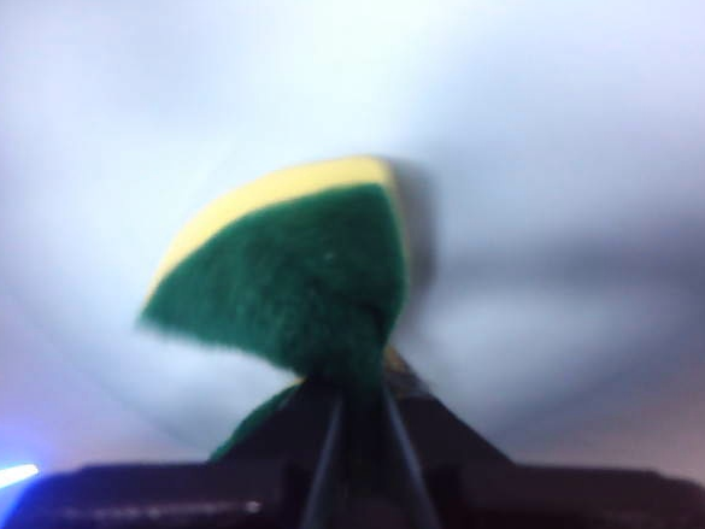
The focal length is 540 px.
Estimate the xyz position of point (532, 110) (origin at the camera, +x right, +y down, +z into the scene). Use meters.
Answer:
(0.058, -0.050, 0.175)

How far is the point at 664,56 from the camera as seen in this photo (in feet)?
0.543

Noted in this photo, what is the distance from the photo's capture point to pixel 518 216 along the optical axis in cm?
18.1

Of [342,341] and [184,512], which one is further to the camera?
[342,341]

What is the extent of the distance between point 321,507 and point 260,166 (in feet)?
0.429

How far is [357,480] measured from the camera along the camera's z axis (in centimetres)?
11.4

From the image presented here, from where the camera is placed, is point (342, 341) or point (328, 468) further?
point (342, 341)

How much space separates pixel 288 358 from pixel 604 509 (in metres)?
0.086

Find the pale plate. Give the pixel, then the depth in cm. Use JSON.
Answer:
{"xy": [544, 147], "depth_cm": 17.5}

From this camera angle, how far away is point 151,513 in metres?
0.054

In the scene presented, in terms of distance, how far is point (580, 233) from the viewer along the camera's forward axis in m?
0.177

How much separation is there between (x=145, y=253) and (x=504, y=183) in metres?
0.130

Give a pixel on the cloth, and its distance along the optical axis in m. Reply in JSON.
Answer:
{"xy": [298, 269], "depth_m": 0.155}

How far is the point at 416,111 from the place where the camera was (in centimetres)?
17.9

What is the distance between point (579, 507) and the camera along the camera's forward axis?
54 mm

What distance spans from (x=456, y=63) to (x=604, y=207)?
0.067m

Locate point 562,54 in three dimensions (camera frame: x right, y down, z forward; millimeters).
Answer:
(66, -66, 170)

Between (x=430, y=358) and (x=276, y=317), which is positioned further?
(x=430, y=358)

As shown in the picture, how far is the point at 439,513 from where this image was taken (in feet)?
0.221
